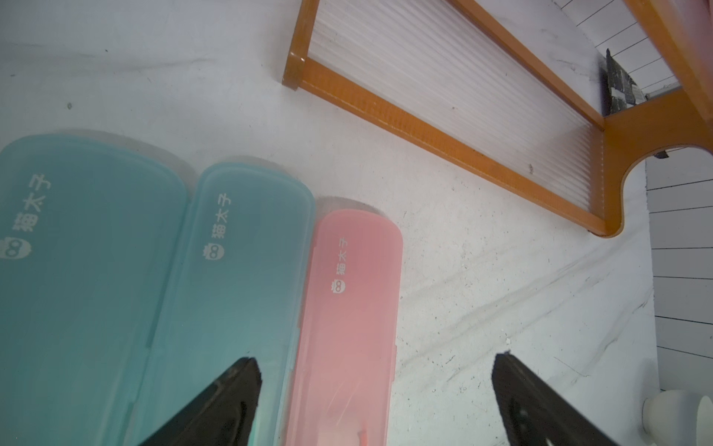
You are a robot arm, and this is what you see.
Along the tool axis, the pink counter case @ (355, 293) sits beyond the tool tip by 8 cm.
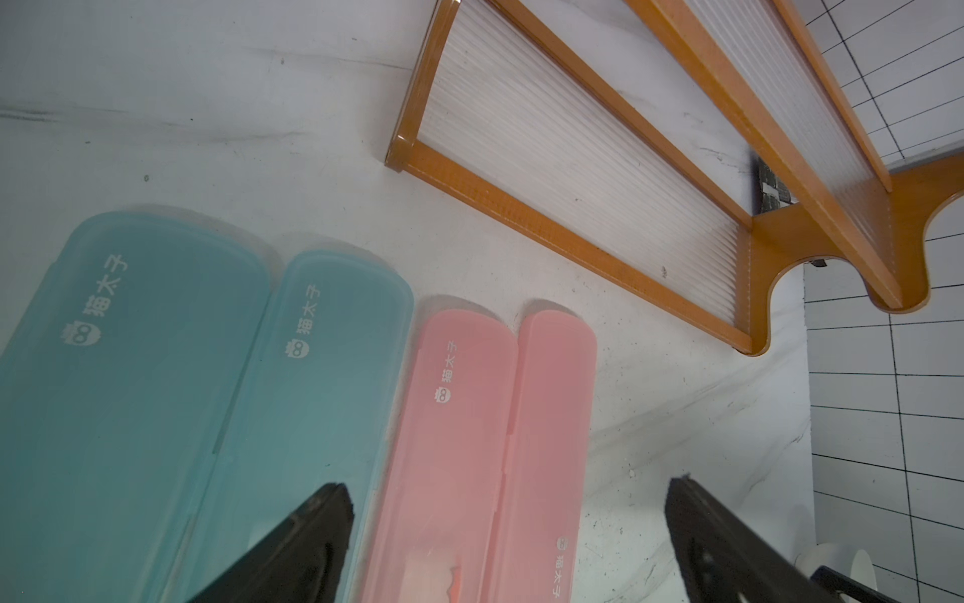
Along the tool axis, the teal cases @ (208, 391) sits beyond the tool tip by 6 cm.
